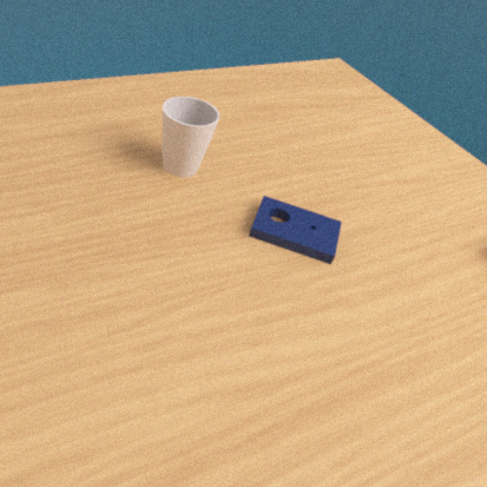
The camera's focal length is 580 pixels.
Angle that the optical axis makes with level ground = 39 degrees
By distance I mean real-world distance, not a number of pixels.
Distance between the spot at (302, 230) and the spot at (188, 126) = 11.7 cm
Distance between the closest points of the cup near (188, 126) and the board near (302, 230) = 5.9 cm
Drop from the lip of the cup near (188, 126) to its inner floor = 5.0 cm
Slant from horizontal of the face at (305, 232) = 2 degrees
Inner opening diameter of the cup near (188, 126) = 4.2 cm
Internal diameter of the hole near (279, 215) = 1.7 cm
